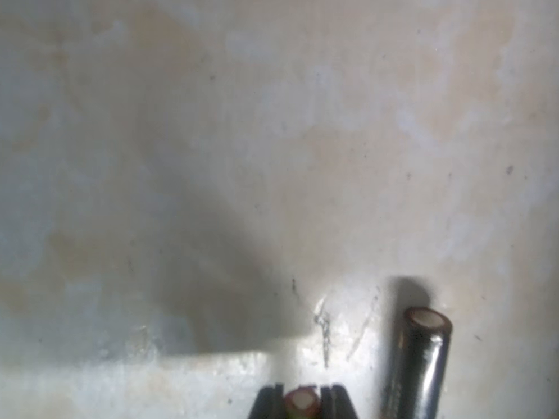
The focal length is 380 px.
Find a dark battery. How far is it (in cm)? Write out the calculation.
Pixel: (417, 379)
Edge pixels: (388, 392), (438, 401)
Size in the image = √((438 - 388)² + (401 - 392)²) = 51 px
Real size ≈ 1.4 cm
Distance = focal length × real size / size in the image = 380 × 1.4 / 51 = 10.4 cm
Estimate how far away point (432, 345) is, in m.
0.103
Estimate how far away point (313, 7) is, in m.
0.094
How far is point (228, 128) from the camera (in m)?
0.096
